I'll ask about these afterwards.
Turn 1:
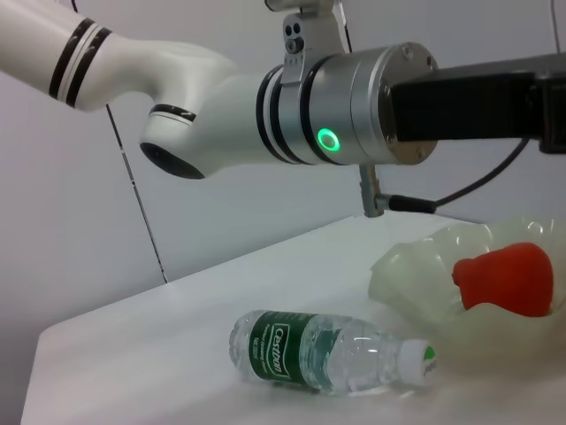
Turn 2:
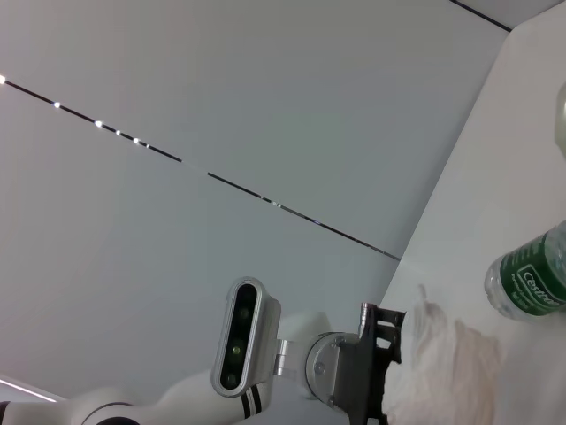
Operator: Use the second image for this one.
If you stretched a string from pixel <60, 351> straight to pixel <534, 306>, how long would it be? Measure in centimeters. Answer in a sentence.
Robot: Going straight from pixel <60, 351> to pixel <534, 306> covers 75.8 centimeters.
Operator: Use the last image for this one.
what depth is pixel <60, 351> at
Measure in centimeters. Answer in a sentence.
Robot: Pixel <60, 351> sits 90.3 centimeters from the camera.
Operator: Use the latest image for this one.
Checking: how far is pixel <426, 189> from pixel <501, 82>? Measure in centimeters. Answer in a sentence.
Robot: Pixel <426, 189> and pixel <501, 82> are 20.2 centimeters apart.
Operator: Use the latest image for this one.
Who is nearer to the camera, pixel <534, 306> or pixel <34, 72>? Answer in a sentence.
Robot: The nearer to the camera, of pixel <534, 306> and pixel <34, 72>, is pixel <534, 306>.
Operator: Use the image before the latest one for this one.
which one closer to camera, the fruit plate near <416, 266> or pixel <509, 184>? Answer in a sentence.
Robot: Comparing the fruit plate near <416, 266> and pixel <509, 184>, the smaller distance from the camera belongs to the fruit plate near <416, 266>.
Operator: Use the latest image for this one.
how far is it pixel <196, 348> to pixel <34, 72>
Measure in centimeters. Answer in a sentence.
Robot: The Euclidean distance from pixel <196, 348> to pixel <34, 72> measures 51.0 centimeters.
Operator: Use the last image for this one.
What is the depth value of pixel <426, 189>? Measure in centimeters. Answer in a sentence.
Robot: Seen from the camera, pixel <426, 189> lies at a depth of 90.3 centimeters.
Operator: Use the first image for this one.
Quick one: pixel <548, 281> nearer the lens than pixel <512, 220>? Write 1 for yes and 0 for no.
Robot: 1
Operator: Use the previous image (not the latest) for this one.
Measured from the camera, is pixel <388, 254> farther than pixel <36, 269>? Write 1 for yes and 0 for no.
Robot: 0
